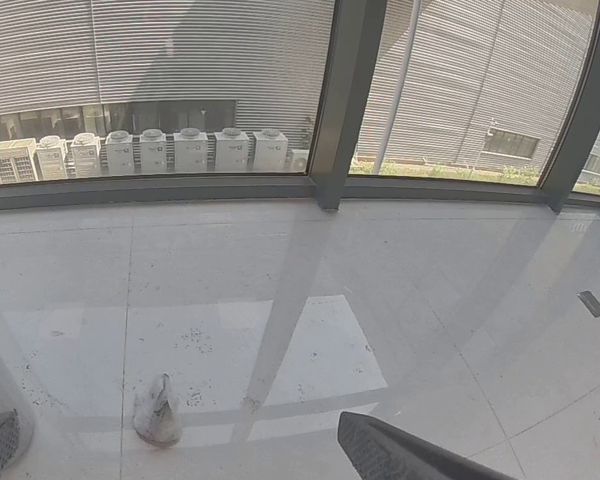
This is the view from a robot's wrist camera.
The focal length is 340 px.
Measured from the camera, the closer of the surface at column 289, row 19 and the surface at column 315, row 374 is the surface at column 315, row 374.
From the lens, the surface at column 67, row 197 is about 36 inches away.
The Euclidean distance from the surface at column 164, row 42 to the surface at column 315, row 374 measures 37 inches.
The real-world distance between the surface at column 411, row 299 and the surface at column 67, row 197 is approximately 44 inches.
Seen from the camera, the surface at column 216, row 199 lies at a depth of 45 inches.
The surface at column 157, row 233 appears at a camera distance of 37 inches.
